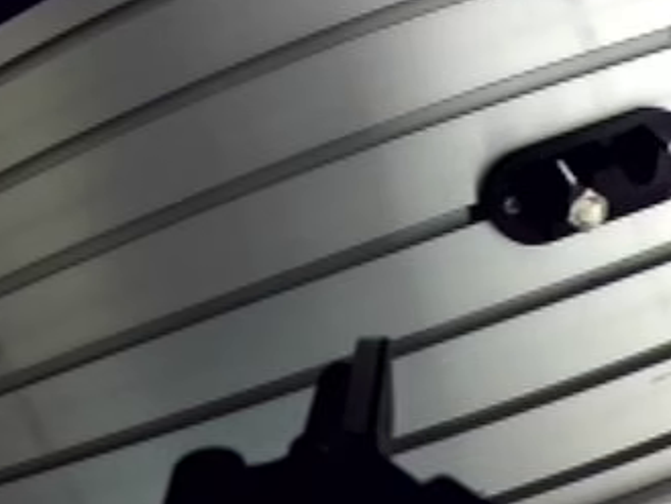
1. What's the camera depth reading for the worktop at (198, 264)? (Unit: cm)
It's about 37.8cm away.
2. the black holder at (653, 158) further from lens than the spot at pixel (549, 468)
no
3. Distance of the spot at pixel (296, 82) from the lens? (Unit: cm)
35.4cm from the camera.
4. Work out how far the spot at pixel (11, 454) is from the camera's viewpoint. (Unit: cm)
Close to 41.3cm.
